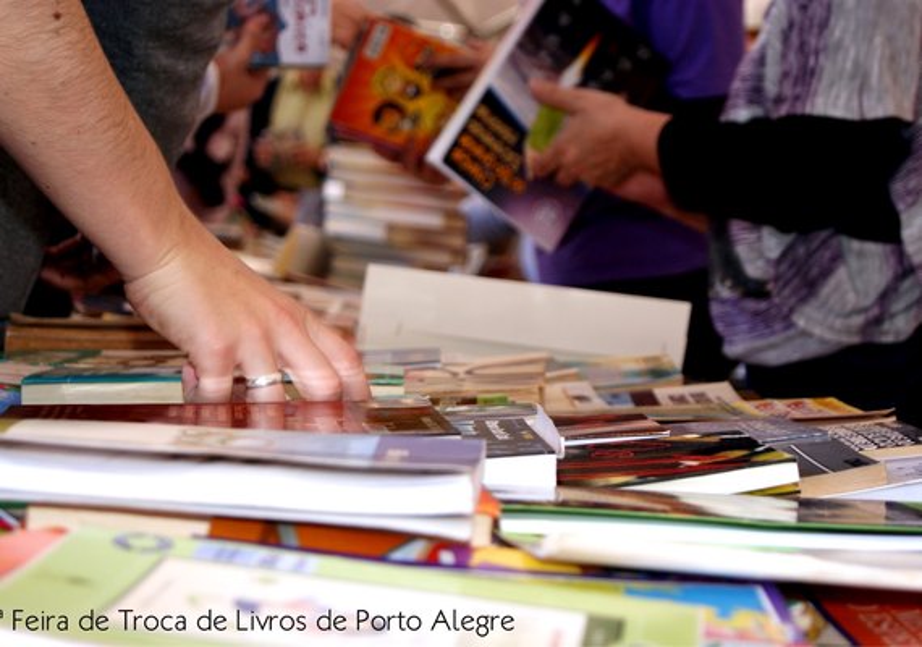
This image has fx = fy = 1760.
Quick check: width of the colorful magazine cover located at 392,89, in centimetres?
15.4 cm.
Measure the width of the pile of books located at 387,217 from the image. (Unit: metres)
0.194 m.
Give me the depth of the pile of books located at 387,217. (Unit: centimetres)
276.4 cm.
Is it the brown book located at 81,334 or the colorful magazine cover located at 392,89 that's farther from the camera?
The colorful magazine cover.
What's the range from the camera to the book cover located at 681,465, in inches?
46.4 in.
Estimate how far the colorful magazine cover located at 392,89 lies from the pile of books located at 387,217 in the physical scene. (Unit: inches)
23.7 in.
